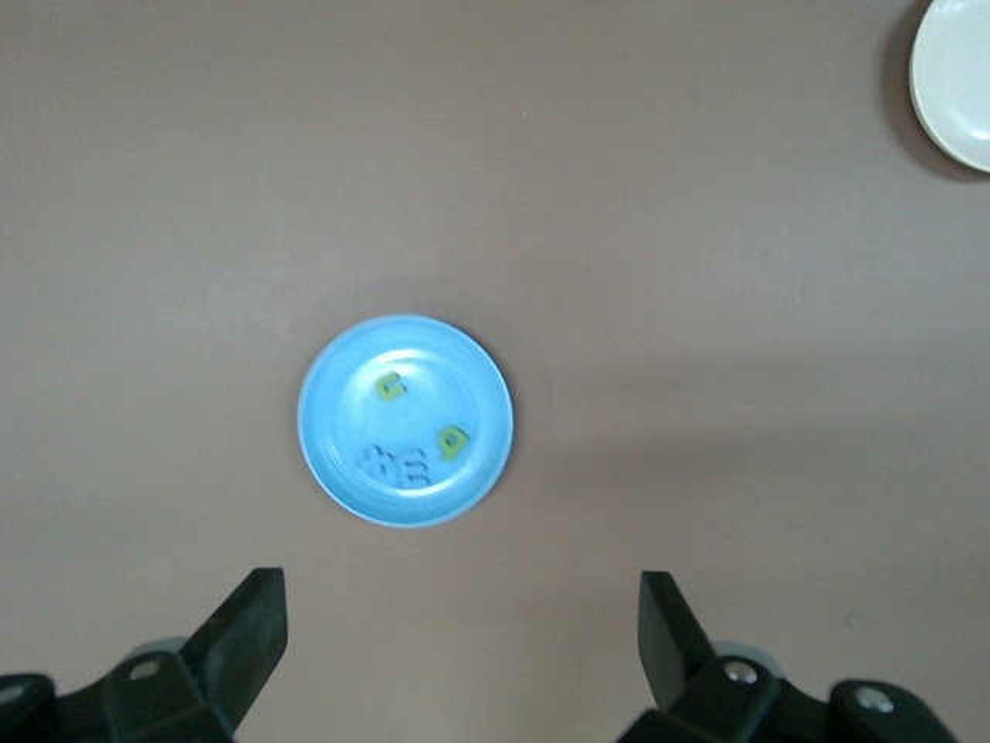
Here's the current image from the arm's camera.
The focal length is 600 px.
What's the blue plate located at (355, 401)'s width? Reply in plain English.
20.2 centimetres

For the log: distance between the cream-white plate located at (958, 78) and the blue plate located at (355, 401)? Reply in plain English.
Roughly 65.1 centimetres in a straight line.

